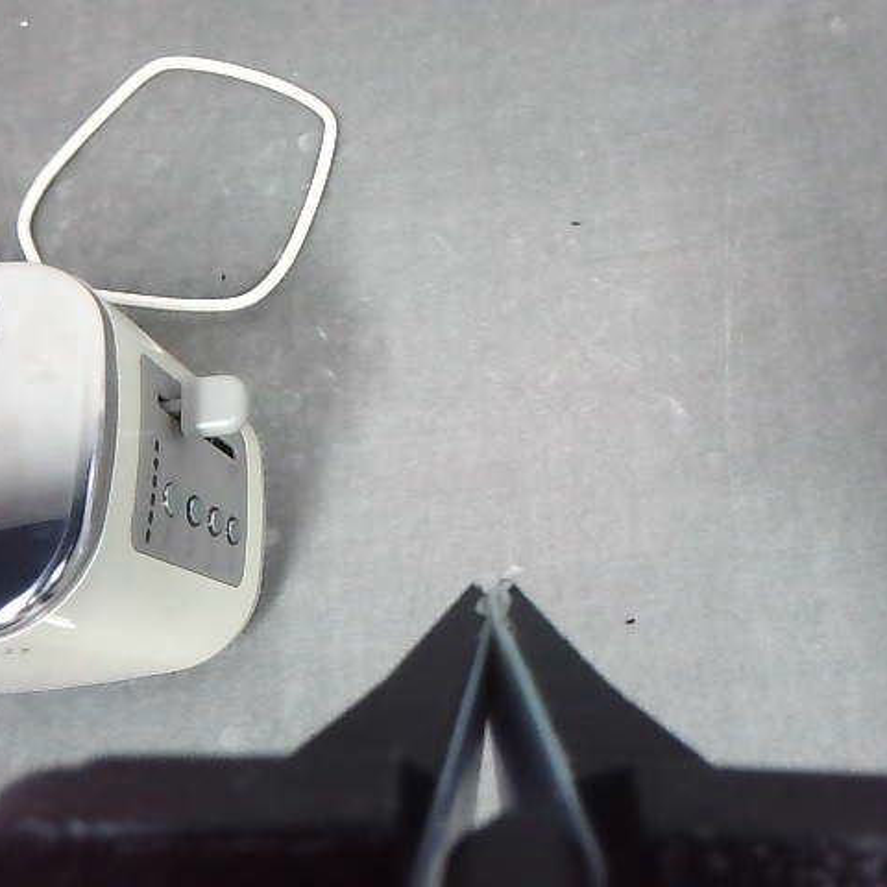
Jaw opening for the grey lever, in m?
0.035 m
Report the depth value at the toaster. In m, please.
0.300 m
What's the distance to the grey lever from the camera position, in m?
0.354 m
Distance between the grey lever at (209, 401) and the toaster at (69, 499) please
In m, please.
0.073 m
